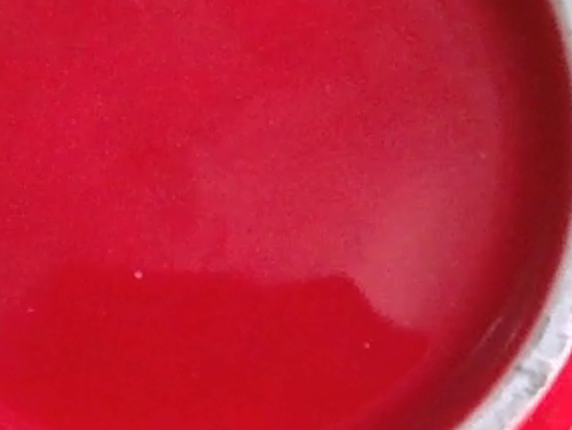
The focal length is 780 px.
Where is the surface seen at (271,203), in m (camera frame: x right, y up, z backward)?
(-0.001, 0.001, -0.066)

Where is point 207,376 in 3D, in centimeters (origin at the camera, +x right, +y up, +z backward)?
(-0.6, -1.3, -6.2)

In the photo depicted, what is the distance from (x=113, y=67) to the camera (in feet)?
0.217

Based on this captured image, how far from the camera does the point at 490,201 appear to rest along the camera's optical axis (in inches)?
2.65

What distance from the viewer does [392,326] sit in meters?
0.065

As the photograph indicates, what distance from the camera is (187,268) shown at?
6.4 centimetres

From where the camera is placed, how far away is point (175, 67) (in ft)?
0.220

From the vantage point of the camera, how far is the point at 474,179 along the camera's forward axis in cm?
6.8

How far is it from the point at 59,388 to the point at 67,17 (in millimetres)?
30

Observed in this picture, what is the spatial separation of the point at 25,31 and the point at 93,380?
2.9 cm

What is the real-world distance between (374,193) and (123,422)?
28mm

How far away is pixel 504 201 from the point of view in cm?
6.7

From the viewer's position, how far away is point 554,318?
6.3 centimetres

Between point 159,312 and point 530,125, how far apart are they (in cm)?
3.5

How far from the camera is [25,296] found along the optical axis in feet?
0.203

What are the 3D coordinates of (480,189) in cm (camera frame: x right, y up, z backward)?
(1.7, 0.2, -6.7)
